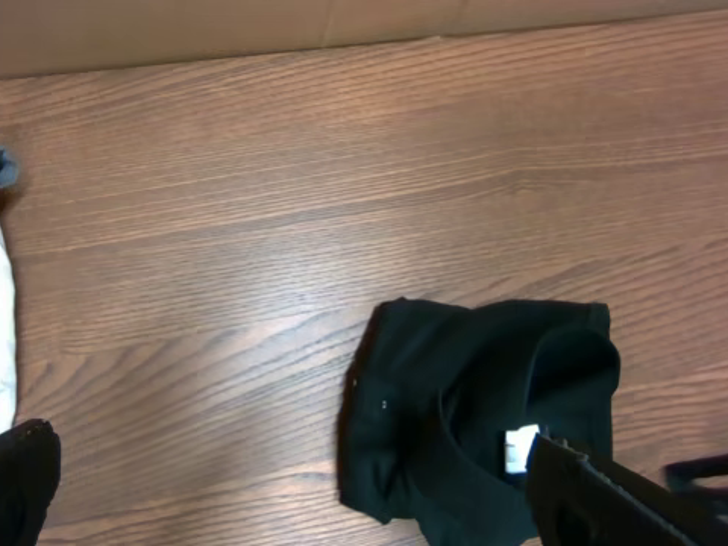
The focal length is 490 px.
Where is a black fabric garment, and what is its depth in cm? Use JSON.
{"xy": [464, 373], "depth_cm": 38.3}
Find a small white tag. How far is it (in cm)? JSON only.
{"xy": [517, 442], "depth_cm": 34.7}
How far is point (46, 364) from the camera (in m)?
0.390
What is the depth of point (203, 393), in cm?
40.2
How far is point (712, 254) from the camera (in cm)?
49.9
